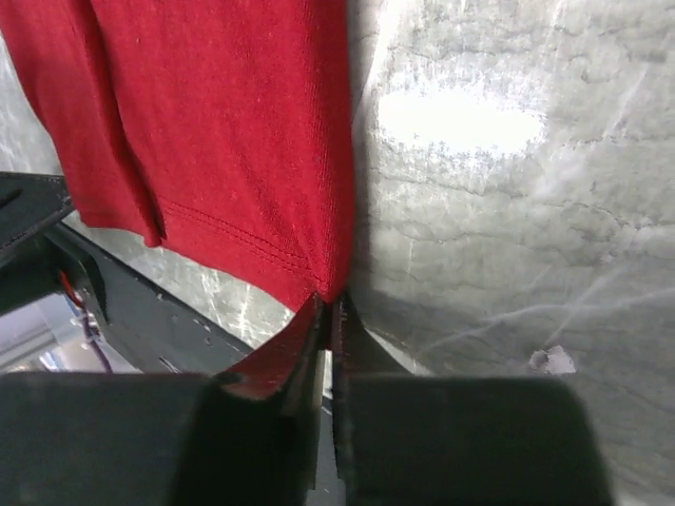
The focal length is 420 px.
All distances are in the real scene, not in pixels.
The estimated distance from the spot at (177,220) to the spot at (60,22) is 11 cm.
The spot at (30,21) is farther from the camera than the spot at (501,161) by 13 cm.
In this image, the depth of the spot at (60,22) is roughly 20 cm.
